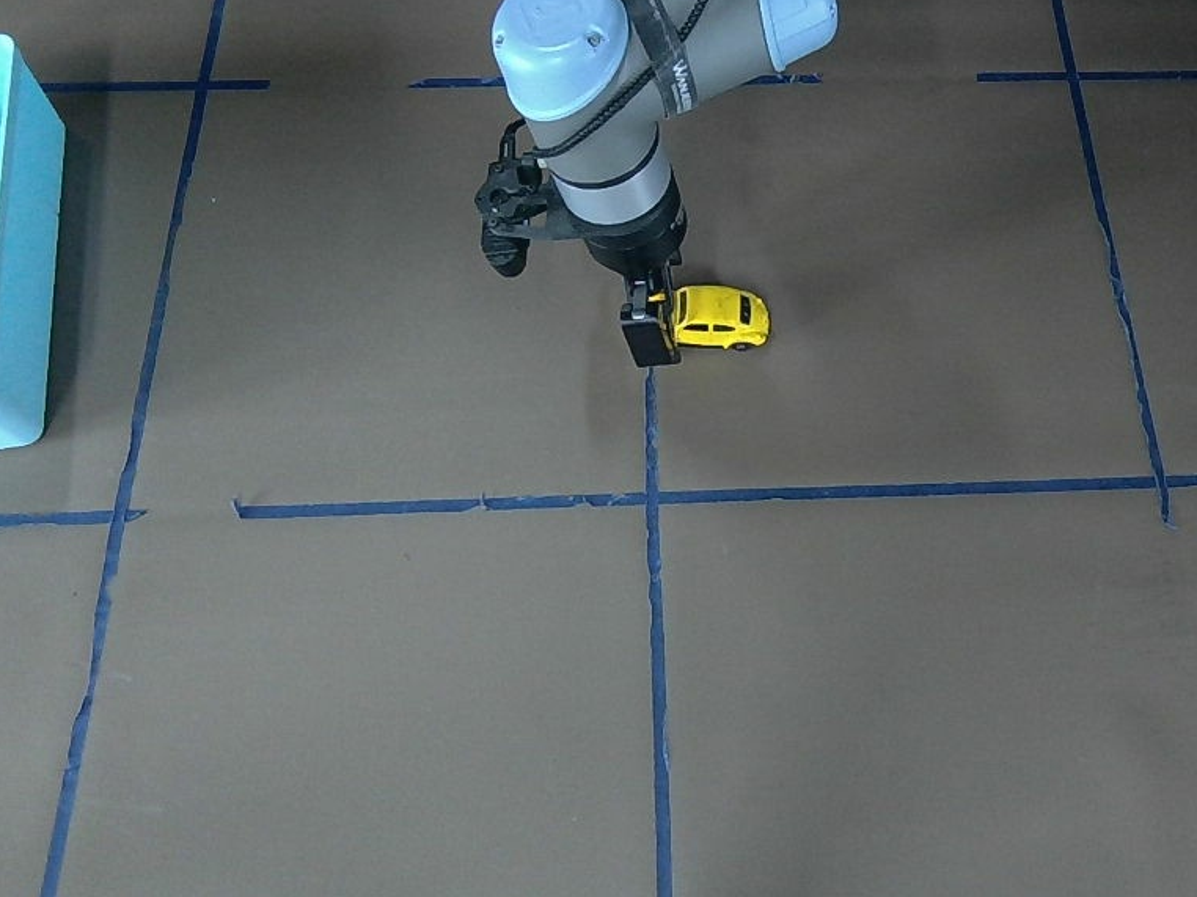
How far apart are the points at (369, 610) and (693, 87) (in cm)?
44.5
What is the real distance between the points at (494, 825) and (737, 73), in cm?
52.0
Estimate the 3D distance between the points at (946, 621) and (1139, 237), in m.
0.391
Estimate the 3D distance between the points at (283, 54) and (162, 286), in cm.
25.0
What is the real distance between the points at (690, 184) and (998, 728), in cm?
50.8
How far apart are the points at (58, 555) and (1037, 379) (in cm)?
76.0
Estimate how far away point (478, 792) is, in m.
0.747
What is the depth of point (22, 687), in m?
0.757
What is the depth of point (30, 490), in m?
0.813
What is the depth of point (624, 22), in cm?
60.1
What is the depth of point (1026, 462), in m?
0.855
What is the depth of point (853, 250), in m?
0.928
